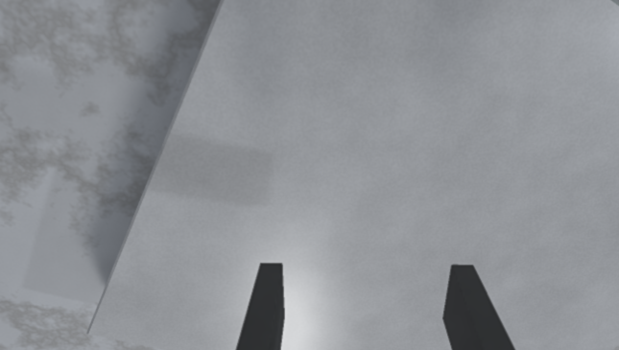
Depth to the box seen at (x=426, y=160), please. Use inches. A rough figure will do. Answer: Its depth is about 6in.
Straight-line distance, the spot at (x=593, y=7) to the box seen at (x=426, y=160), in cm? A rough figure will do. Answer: Roughly 6cm.
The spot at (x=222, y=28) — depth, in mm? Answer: Approximately 115mm.
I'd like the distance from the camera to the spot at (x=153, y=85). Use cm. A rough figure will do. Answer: Roughly 15cm.
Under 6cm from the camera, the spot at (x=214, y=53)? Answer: no
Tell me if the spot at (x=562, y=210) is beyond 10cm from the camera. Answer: yes
